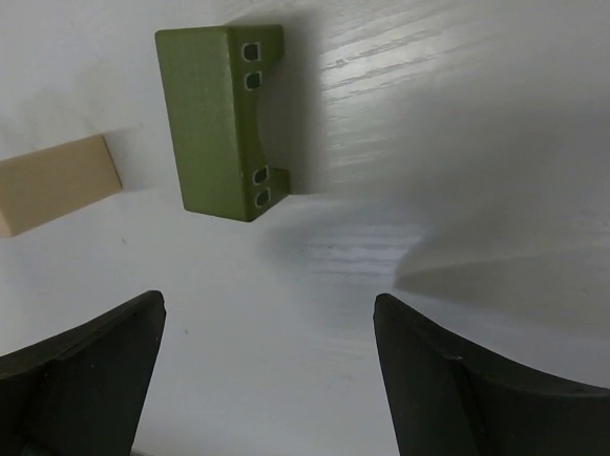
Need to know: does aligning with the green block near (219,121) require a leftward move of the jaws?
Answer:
yes
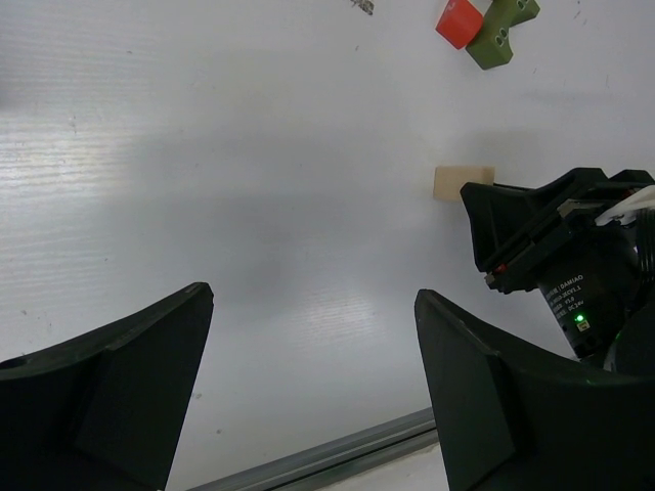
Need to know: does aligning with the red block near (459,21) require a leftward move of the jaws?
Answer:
no
